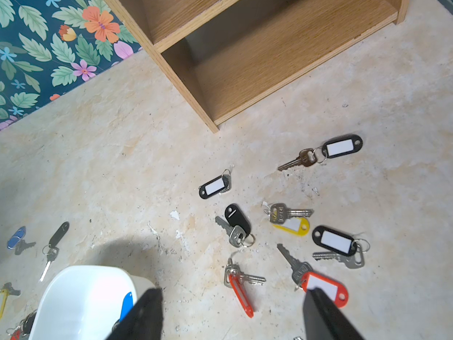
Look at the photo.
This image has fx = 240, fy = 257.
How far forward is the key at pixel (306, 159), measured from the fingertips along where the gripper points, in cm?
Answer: 23.4 cm forward.
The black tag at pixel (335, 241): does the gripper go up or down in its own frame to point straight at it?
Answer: It's down.
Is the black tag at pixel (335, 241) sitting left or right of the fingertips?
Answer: My answer: right.
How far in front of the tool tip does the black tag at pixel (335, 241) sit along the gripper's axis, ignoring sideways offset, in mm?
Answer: 149 mm or so.
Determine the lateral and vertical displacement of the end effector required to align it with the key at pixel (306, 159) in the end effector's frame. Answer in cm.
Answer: Shift 10.6 cm to the right and 5.5 cm down.
